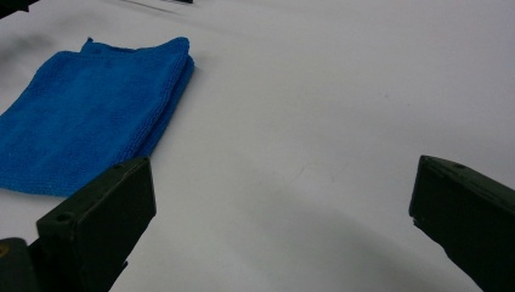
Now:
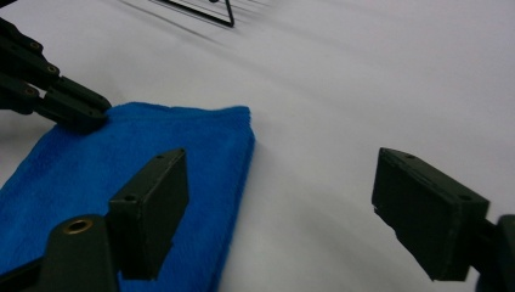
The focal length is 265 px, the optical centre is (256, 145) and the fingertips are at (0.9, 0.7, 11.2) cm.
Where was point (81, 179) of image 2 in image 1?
[67, 98]
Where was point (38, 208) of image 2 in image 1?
[34, 115]
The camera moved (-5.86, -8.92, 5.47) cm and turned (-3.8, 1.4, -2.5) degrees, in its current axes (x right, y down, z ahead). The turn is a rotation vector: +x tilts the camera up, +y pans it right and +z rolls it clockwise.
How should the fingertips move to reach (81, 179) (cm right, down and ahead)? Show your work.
In image 1: (67, 98)
Lens distortion: small
With the camera's turn undone = (67, 98) rotated by (3.8, -1.4, 2.5) degrees = (57, 70)
Disparity in y = 70 - 179 = -109 px
Pixels from centre = 70 - 145 = -75 px
Depth = (focal length × move down - pixels from centre × move ahead) / disparity = (265 × (-8.92) - (-75) × 5.47) / (-109) = (-2363.8 - (-410.25)) / (-109) = -1953.55 / (-109) = 17.9 cm
Right of the camera = (x - centre x) × depth / focal length = (81 - 256) × 17.9 / 265 = -11.8 cm
Down from the camera = (y - centre y) × depth / focal length = (179 - 145) × 17.9 / 265 = 2.3 cm
Offset = (right, down, depth) - fingertips = (-11.8, 2.3, 17.9) - (0.9, 0.7, 11.2) = (-12.7, 1.6, 6.7) cm
Would closing now pinch that exact spot? no
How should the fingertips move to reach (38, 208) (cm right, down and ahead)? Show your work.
In image 1: (34, 115)
Lens distortion: small
With the camera's turn undone = (34, 115) rotated by (3.8, -1.4, 2.5) degrees = (22, 86)
Disparity in y = 86 - 208 = -122 px
Pixels from centre = 86 - 145 = -59 px
Depth = (focal length × move down - pixels from centre × move ahead) / disparity = (265 × (-8.92) - (-59) × 5.47) / (-122) = (-2363.8 - (-322.73)) / (-122) = -2041.07 / (-122) = 16.7 cm
Right of the camera ≈ -13.9 cm
Down from the camera ≈ 4.0 cm
Offset = (right, down, depth) - fingertips = (-13.9, 4.0, 16.7) - (0.9, 0.7, 11.2) = (-14.8, 3.3, 5.5) cm
Would closing now pinch that exact spot? no
